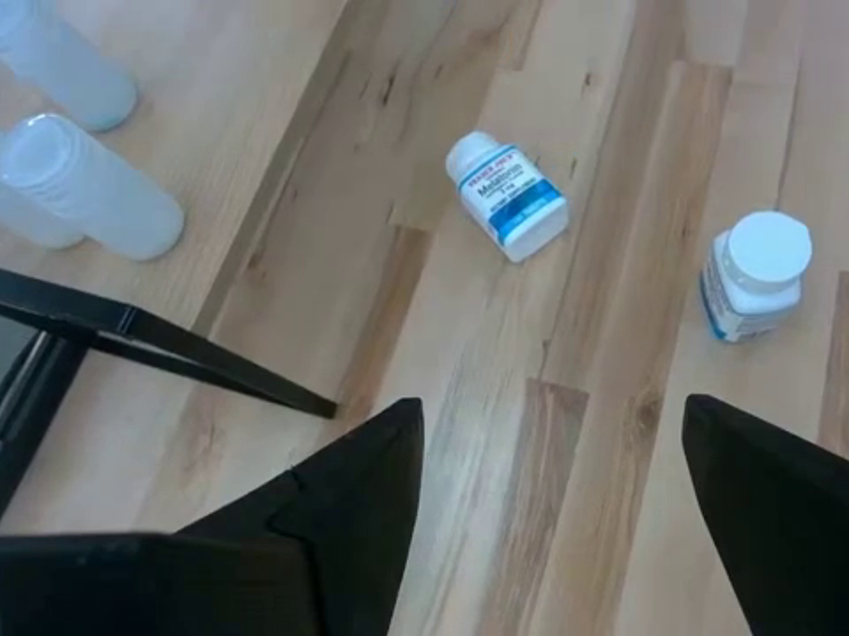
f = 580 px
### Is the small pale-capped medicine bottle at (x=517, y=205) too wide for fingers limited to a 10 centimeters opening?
No

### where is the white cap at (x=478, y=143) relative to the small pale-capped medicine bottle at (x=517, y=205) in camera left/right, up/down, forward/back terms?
Left 2.5 centimeters, then up 4.6 centimeters, then forward 2.1 centimeters

